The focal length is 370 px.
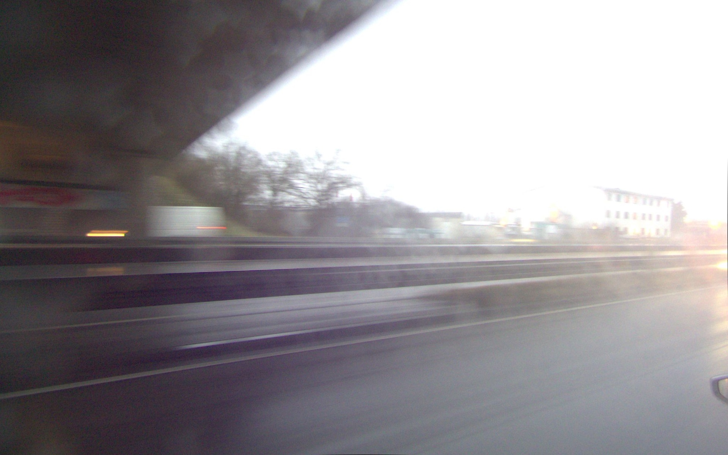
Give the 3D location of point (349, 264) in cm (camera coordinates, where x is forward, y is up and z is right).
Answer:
(721, -63, -33)

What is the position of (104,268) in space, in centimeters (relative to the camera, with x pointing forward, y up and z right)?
(483, -48, -340)

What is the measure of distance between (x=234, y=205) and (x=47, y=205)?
1437 centimetres

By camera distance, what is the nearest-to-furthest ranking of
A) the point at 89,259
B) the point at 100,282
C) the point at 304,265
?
the point at 89,259 → the point at 100,282 → the point at 304,265

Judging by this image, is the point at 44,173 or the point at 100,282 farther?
the point at 44,173

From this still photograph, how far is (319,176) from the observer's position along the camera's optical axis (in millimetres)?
43652

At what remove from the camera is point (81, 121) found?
16.6 meters

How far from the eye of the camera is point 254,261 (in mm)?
5773

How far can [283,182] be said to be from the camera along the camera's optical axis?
45984 millimetres

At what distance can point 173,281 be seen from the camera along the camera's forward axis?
195 inches

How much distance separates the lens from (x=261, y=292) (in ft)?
18.2

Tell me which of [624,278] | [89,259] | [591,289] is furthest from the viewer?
[624,278]

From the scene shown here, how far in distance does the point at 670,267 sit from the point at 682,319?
10508mm

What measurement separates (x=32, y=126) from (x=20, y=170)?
1264 centimetres

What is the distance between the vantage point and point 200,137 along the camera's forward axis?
65.2 ft

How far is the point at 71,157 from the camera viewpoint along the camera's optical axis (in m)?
25.2

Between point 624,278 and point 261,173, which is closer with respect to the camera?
point 624,278

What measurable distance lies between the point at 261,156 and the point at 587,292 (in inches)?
1278

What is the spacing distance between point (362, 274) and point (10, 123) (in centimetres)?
2028

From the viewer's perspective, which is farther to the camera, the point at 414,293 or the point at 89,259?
the point at 414,293

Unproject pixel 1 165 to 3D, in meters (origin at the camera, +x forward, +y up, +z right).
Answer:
(22.50, 3.73, -22.03)

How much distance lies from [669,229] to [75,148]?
60.1 meters

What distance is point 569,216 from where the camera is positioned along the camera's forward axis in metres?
70.3
